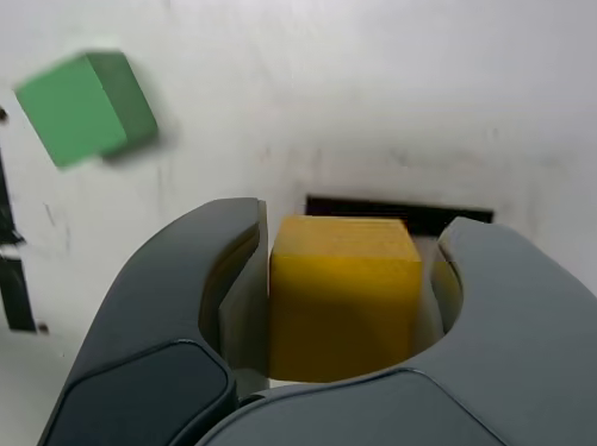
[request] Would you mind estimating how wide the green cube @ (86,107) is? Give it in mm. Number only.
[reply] 52
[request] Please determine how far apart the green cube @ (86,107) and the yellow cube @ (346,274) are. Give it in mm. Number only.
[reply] 148
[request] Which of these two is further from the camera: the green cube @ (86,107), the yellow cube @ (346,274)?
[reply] green cube
